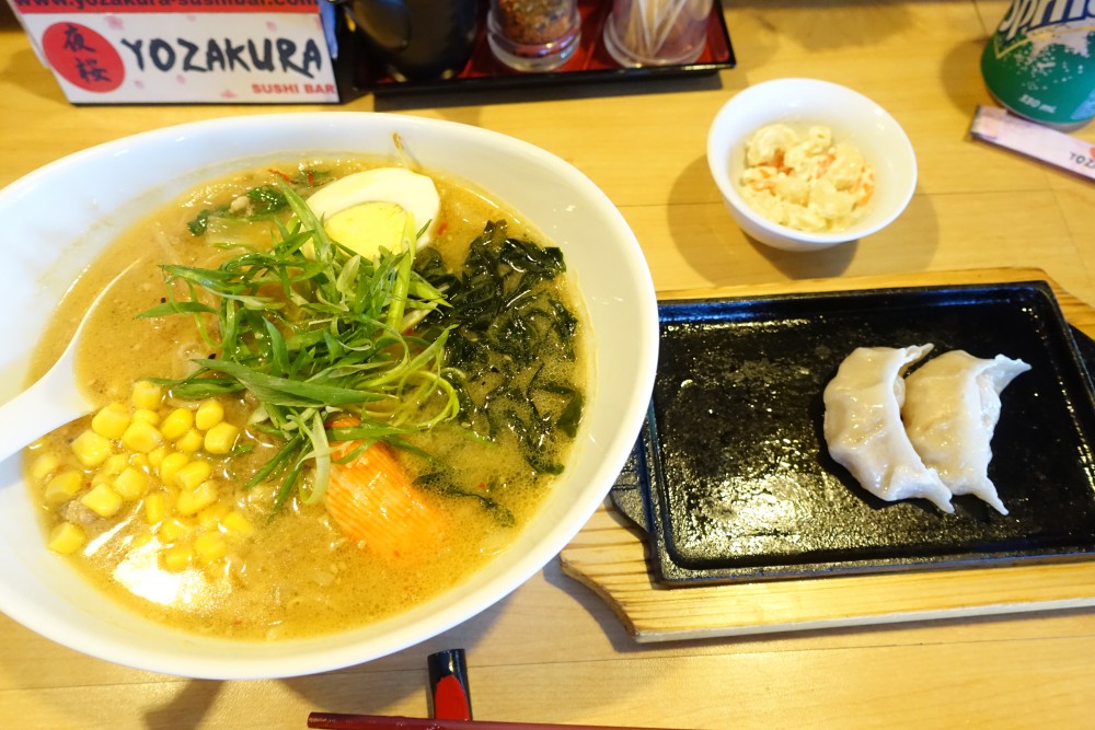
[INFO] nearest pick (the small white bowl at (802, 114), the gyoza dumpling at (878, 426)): The gyoza dumpling.
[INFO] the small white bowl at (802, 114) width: 0.099 meters.
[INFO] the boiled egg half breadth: 0.035 meters.
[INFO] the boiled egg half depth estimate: 0.310 meters.
